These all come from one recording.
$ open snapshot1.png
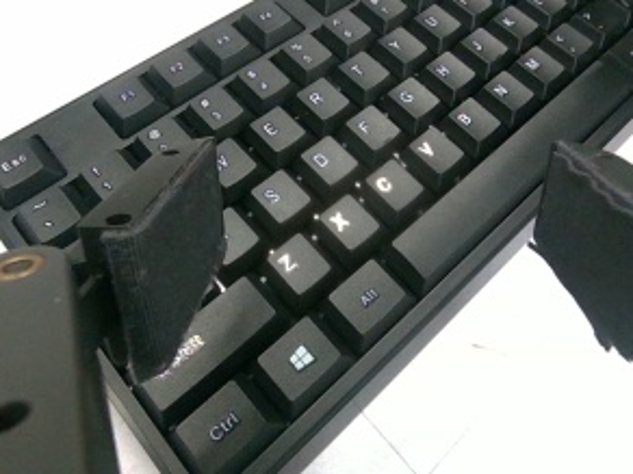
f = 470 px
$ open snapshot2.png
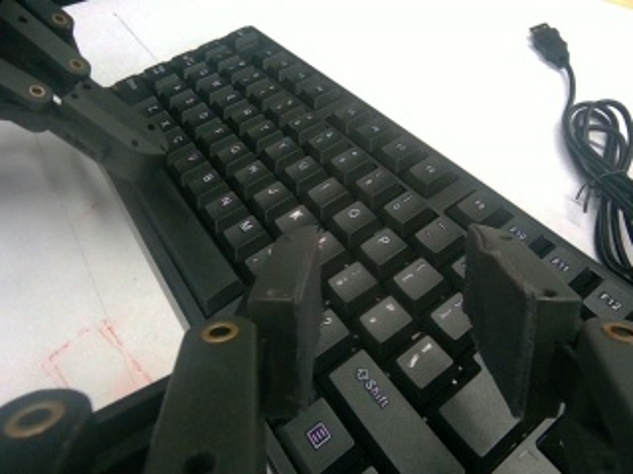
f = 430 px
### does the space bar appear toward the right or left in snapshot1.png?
right

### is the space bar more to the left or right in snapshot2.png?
left

